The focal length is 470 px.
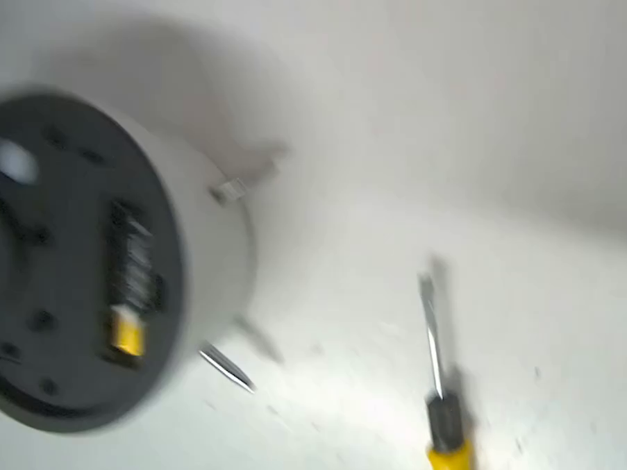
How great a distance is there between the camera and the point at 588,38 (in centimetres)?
15.4

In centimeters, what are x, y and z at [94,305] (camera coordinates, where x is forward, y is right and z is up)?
(18.7, -7.6, -2.4)

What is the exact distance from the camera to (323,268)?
0.677 ft

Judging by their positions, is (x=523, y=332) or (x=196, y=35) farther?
(x=196, y=35)

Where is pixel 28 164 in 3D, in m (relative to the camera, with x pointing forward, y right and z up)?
(0.192, -0.099, 0.024)

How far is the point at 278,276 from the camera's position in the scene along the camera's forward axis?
0.216 meters

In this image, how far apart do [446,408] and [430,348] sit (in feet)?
0.074

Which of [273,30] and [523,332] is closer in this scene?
[523,332]

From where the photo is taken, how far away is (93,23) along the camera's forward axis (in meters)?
0.246

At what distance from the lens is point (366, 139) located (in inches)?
7.60

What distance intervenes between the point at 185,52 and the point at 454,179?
0.135 m

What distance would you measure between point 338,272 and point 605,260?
0.107 metres

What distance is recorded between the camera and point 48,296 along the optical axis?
0.194 m

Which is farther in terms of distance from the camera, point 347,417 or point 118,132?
point 347,417

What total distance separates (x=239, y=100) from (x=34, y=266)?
99mm

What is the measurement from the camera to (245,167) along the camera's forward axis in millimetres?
218

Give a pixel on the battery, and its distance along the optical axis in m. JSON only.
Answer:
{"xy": [130, 291], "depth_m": 0.181}

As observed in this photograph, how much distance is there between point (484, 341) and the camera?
0.179 metres
